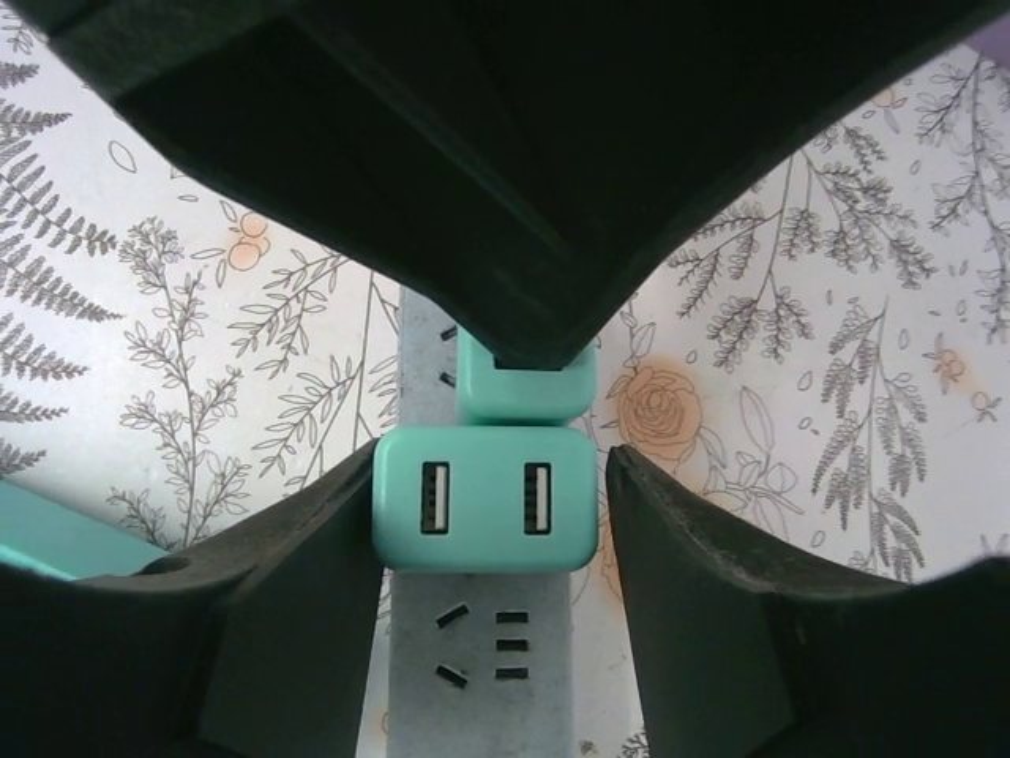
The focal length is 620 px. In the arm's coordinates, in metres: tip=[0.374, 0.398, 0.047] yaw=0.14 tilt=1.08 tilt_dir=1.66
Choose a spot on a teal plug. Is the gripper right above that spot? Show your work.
Teal plug: pixel (467, 498)
Where the gripper would land: (500, 456)
Error right in the image ≈ -0.008 m
Error up in the image ≈ -0.010 m
Image right, in the arm's axes = (cos(yaw), sin(yaw)) = (cos(0.14), sin(0.14)) = (0.990, 0.140)
Image up, in the arm's axes = (-sin(yaw), cos(yaw)) = (-0.140, 0.990)
Move = error right × image right + error up × image up = -0.008 × (0.990, 0.140) + (-0.010) × (-0.140, 0.990) = (-0.007, -0.011) m
New position = tip + move = (0.374, 0.398) + (-0.007, -0.011) = (0.367, 0.387) m
Distance to move = √((-0.007)² + (-0.011)²) = 0.013 m
Lined up (within 0.02 m)? 0.013 < 0.02, so yes
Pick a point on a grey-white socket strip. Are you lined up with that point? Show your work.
Grey-white socket strip: pixel (471, 695)
Where the gripper would land: (500, 456)
Error right in the image ≈ -0.006 m
Error up in the image ≈ -0.055 m
Image right, in the arm's axes = (cos(yaw), sin(yaw)) = (cos(0.14), sin(0.14)) = (0.990, 0.140)
Image up, in the arm's axes = (-sin(yaw), cos(yaw)) = (-0.140, 0.990)
Move = error right × image right + error up × image up = -0.006 × (0.990, 0.140) + (-0.055) × (-0.140, 0.990) = (0.002, -0.055) m
New position = tip + move = (0.374, 0.398) + (0.002, -0.055) = (0.376, 0.343) m
Distance to move = √(0.002² + (-0.055)²) = 0.055 m
Lined up (within 0.02 m)? 0.055 ≥ 0.02, so no
